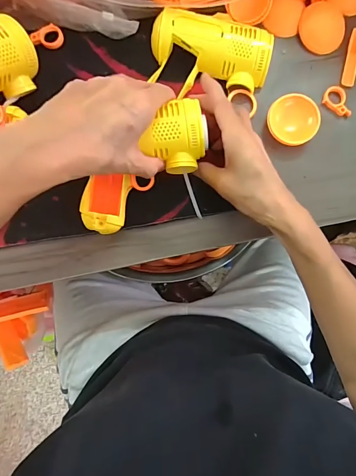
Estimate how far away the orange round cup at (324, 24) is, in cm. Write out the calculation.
Edge pixels: (321, 0), (321, 55)
Physical size ≈ 6.3 cm
Size in the image = 55 − 0 = 55 px
Focal length ≈ 330 px
Depth = focal length × physical size ÷ size in the image = 330 × 6.3 ÷ 55 = 37.8 cm
